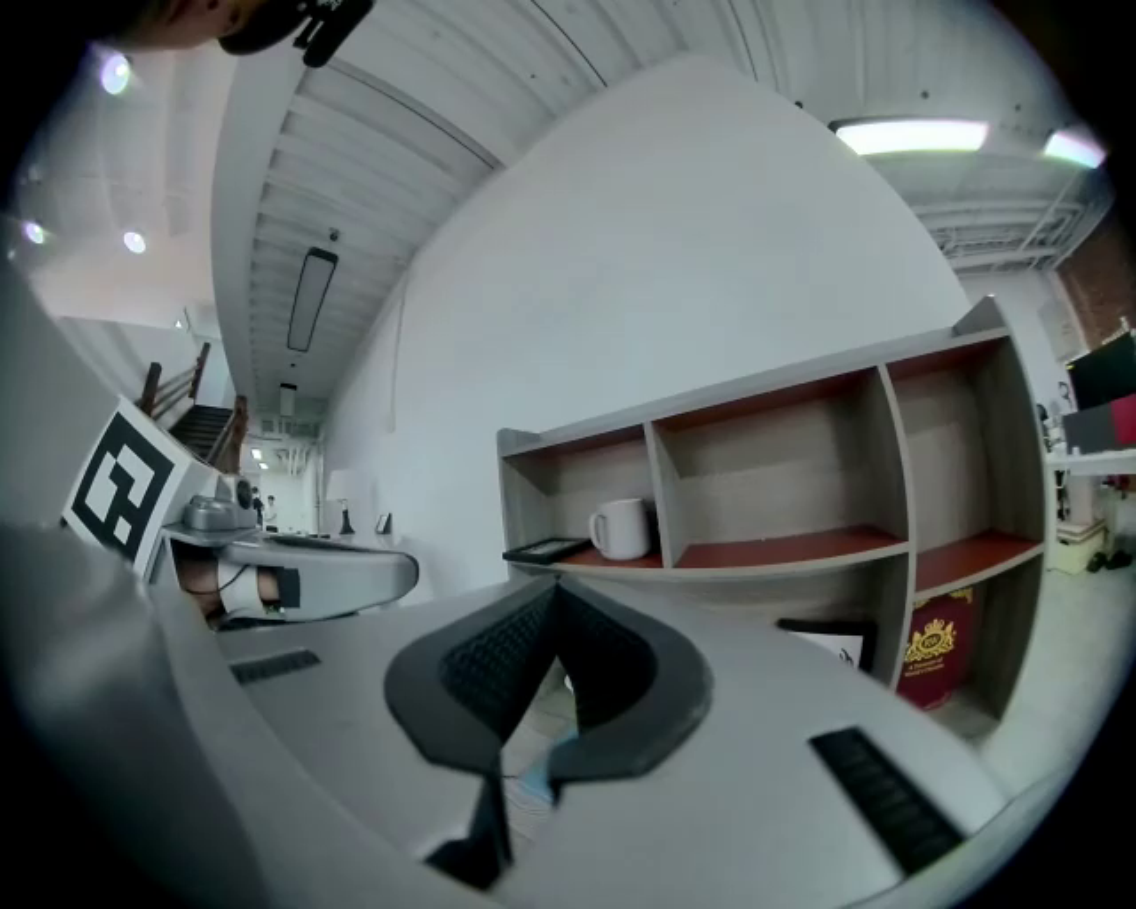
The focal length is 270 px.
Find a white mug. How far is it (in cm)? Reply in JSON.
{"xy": [616, 528], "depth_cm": 40.3}
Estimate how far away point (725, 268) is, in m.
0.410
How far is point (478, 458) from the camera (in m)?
0.790
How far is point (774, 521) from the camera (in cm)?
35.2
